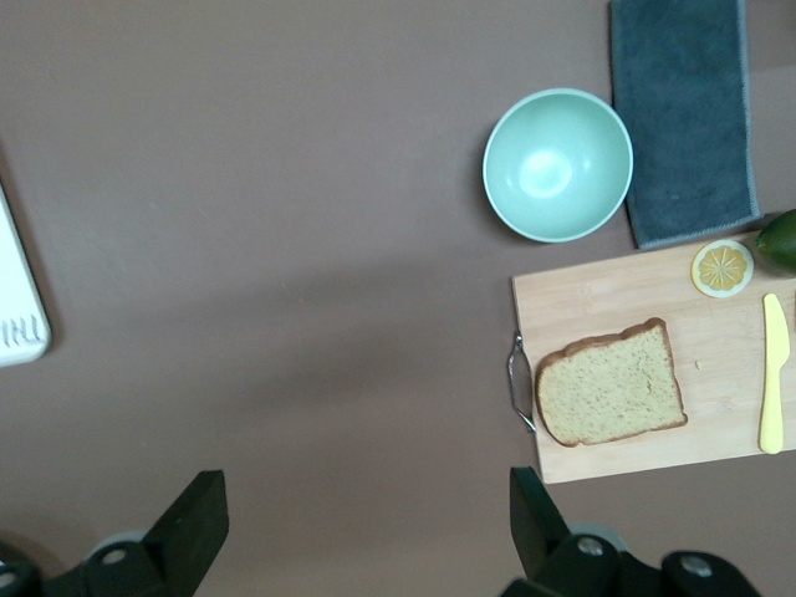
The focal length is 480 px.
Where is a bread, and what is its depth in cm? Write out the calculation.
Position in the image: (610, 388)
Edges: (537, 402), (673, 370)
Apparent size = √((673 − 537)² + (402 − 370)²) = 140 px
Physical size ≈ 14.0 cm
Distance from the camera = focal length × physical size ÷ apparent size = 480 × 14.0 ÷ 140 = 48.0 cm
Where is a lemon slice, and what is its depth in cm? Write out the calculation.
Position in the image: (723, 266)
Edges: (692, 269), (753, 269)
Apparent size = 753 − 692 = 61 px
Physical size ≈ 5.9 cm
Distance from the camera = focal length × physical size ÷ apparent size = 480 × 5.9 ÷ 61 = 46.4 cm
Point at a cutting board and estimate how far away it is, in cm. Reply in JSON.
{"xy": [567, 305], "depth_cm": 49.6}
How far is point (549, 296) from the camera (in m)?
0.495
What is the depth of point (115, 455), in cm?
56.9
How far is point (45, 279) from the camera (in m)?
0.535
